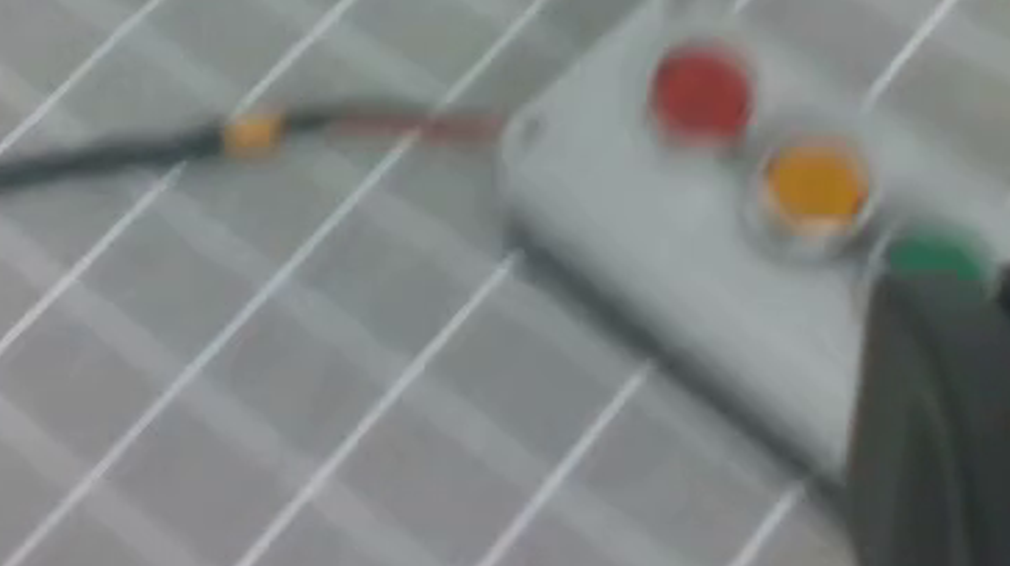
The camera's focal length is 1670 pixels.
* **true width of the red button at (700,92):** 2.4 centimetres
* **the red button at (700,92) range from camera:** 41.3 centimetres
